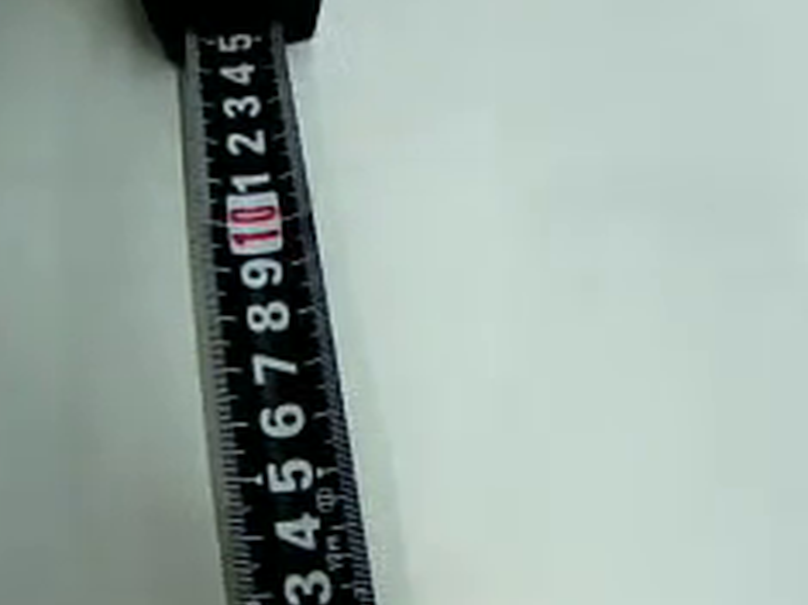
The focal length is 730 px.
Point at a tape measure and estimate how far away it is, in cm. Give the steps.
Pixel: (280, 452)
Opposite edges: (207, 409), (339, 389)
Size in pixels = sqrt((339 - 207)^2 + (409 - 389)^2) = 134 px
Real size ≈ 2.4 cm
Depth = focal length * real size / size in pixels = 730 * 2.4 / 134 = 13.1 cm
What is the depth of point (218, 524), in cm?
13.0
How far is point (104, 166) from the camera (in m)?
0.159
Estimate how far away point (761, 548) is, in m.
0.128
